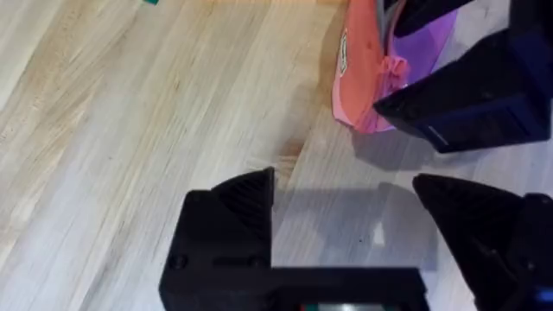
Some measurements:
[request] How far back from the lens is the spot at (x=339, y=158)?
[reply] About 30.4 cm.
[request] Depth of the spot at (x=193, y=107) from the viewer?
[reply] About 32.5 cm.
[request] what's the real distance the spot at (x=232, y=156) to the spot at (x=88, y=123)
[reply] About 15.9 cm.
[request] How far is the spot at (x=34, y=272) from where the picture was taken?
[reply] About 30.6 cm.
[request] Distance between the spot at (x=335, y=53) and the spot at (x=34, y=272) please
[reply] About 36.9 cm.
[request] How far is the spot at (x=335, y=53) from where the picture was taken?
[reply] About 32.5 cm.
